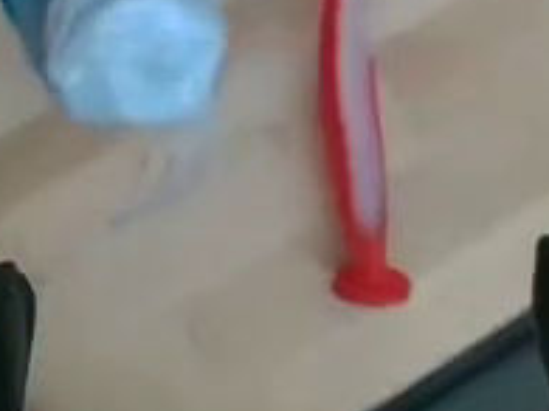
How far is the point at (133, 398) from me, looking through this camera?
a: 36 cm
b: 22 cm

a

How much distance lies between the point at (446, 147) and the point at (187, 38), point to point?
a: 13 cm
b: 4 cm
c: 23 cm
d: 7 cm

c

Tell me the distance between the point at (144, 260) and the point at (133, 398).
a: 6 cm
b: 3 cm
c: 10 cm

a

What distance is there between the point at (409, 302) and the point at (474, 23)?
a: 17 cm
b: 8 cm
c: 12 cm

c

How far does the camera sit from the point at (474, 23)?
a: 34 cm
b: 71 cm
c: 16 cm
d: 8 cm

a

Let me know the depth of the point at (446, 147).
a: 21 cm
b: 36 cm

b

